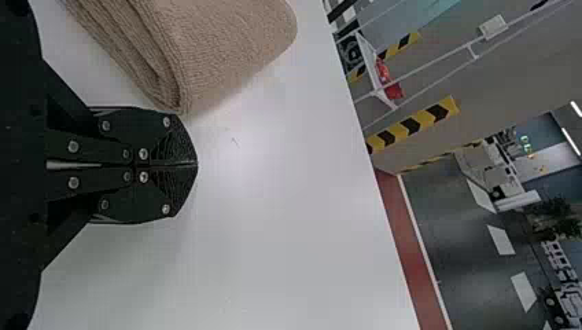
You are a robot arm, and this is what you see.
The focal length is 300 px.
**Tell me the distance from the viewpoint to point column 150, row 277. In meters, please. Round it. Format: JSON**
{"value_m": 0.17}

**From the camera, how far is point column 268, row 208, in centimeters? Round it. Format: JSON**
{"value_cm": 26}

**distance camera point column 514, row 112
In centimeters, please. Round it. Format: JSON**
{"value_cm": 206}

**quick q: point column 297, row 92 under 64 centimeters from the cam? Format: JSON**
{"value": true}

